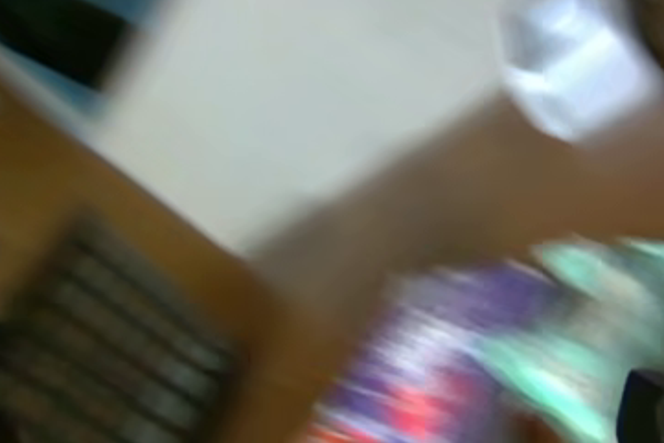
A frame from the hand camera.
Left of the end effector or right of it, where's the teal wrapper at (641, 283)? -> right
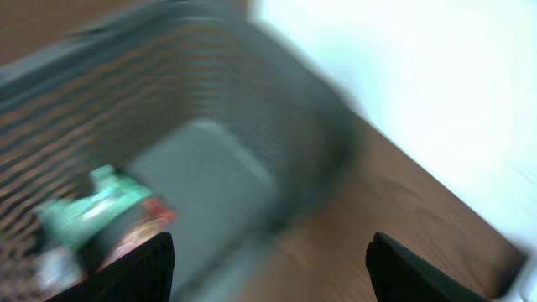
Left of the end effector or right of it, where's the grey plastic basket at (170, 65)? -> left
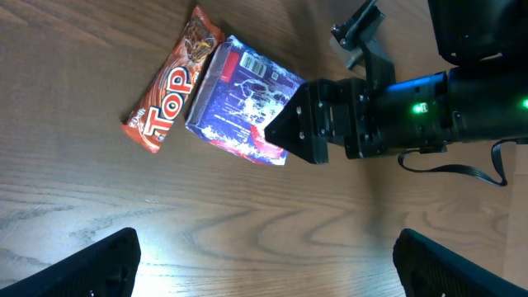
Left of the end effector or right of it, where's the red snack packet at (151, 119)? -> left
